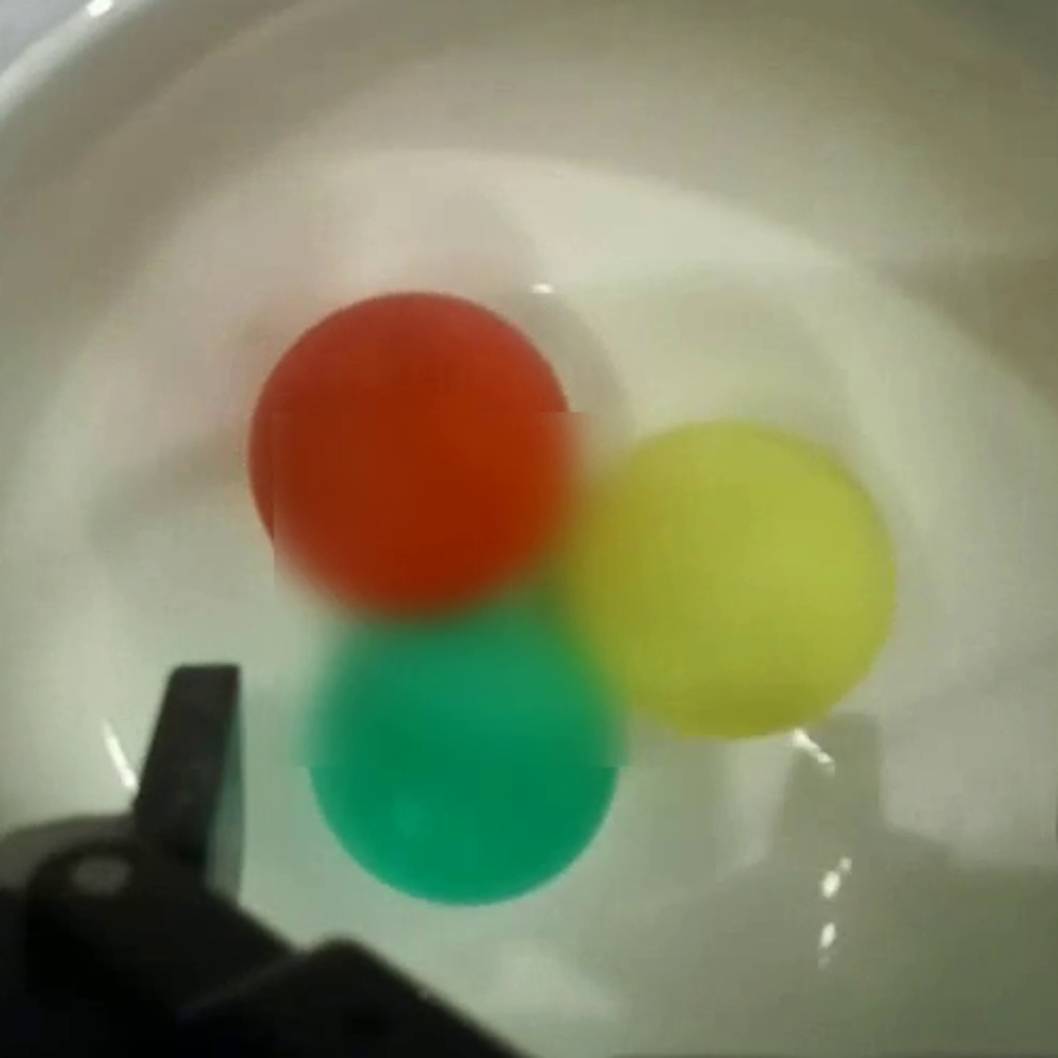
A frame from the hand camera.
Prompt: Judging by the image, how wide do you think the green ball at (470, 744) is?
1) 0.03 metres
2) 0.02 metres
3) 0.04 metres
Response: 3) 0.04 metres

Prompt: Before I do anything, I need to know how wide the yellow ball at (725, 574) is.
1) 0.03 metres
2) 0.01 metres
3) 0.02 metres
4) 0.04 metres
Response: 4) 0.04 metres

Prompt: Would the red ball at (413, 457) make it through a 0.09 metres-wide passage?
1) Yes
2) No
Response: 1) Yes

